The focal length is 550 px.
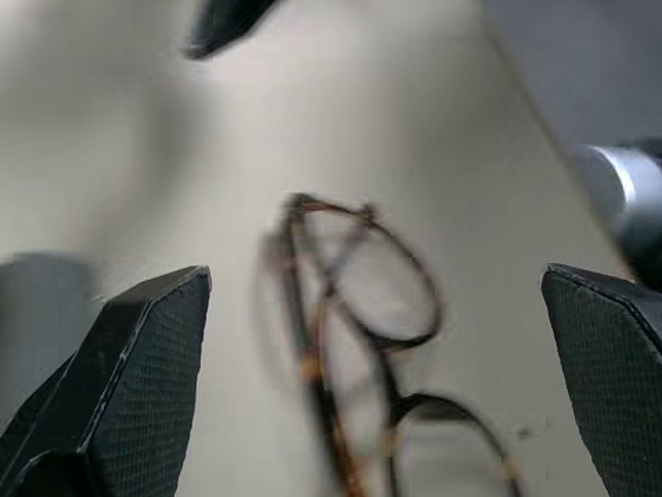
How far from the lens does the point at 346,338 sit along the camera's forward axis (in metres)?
0.17

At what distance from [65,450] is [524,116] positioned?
0.702ft

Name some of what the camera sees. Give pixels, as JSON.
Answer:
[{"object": "glasses", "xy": [366, 389]}]

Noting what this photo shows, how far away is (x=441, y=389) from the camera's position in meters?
0.16

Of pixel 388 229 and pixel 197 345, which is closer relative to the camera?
pixel 197 345

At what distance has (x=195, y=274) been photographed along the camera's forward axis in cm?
10.3

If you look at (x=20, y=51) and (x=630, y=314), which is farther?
(x=20, y=51)

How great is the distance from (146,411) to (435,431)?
0.10m

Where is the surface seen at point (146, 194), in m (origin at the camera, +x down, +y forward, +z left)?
(-0.018, 0.184, 0.063)

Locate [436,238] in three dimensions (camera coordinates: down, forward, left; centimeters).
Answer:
(-0.3, 18.7, -3.6)

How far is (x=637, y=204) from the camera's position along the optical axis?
0.34 m

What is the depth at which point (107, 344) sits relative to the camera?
6.9 cm

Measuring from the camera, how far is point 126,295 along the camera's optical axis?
0.265 ft

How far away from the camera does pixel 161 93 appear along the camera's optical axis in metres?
0.21

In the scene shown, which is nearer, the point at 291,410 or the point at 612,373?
the point at 612,373

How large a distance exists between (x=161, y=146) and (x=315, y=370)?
99mm

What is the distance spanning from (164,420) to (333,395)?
8.4 cm

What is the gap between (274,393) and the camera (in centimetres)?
15.5
